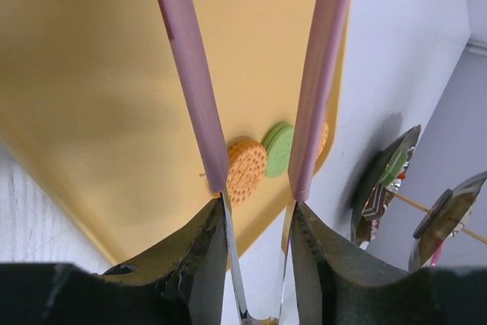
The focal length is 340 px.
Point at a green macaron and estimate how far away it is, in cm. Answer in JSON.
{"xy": [278, 143], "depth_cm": 25.7}
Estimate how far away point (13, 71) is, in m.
0.109
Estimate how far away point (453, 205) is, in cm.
49.4
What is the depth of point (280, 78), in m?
0.237
